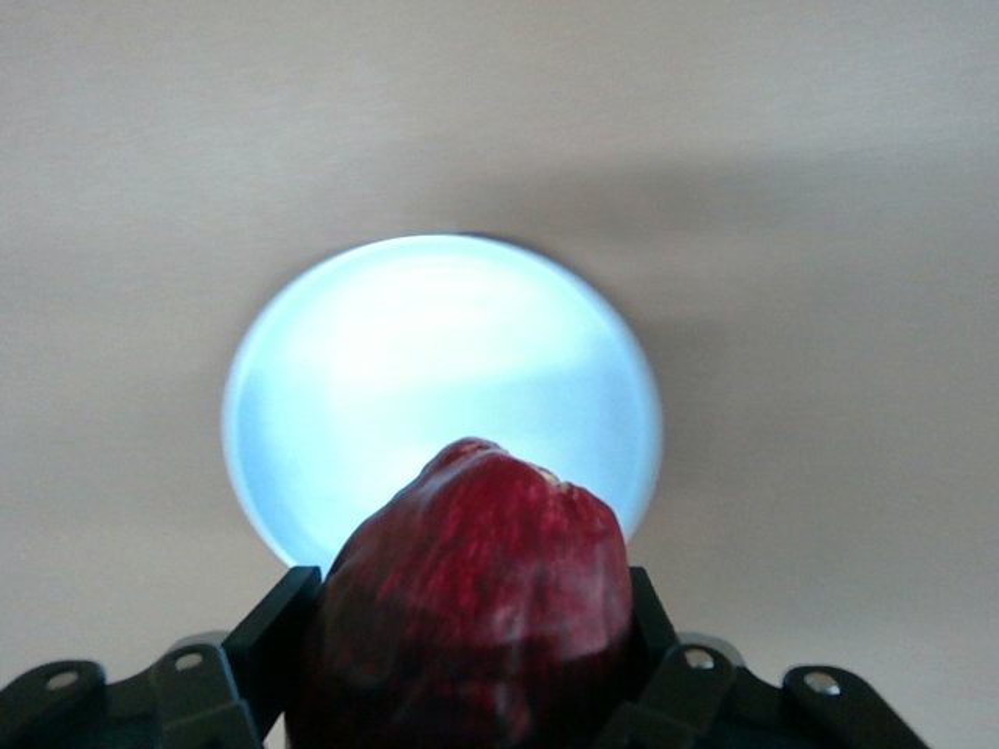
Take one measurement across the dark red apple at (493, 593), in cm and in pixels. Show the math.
Actual span ~ 6.8 cm
Edge pixels: (320, 593), (631, 593)
Span in pixels = 631 - 320 = 311 px
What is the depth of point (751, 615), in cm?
34.9
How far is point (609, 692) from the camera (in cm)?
12.0
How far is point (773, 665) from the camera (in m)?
0.360
